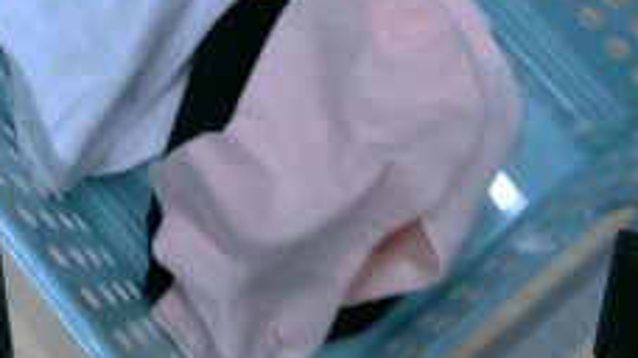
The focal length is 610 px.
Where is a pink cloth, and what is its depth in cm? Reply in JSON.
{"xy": [320, 199], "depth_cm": 19.1}
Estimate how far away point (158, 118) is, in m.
0.23
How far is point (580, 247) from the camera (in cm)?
18.1
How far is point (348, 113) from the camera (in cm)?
21.6
